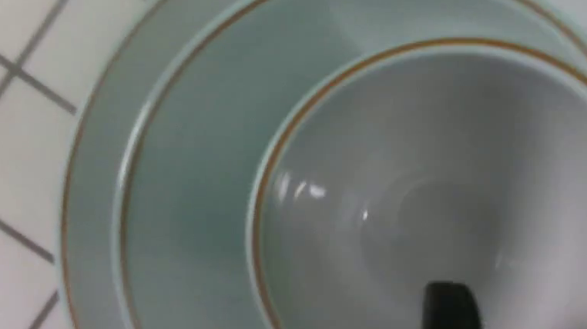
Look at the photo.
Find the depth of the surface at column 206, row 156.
That's 202 mm.
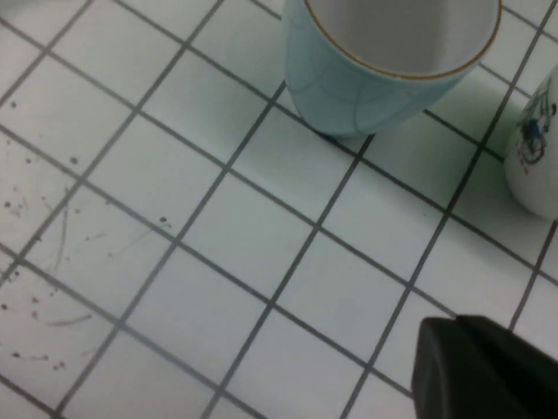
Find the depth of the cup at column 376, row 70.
That's 175 mm.
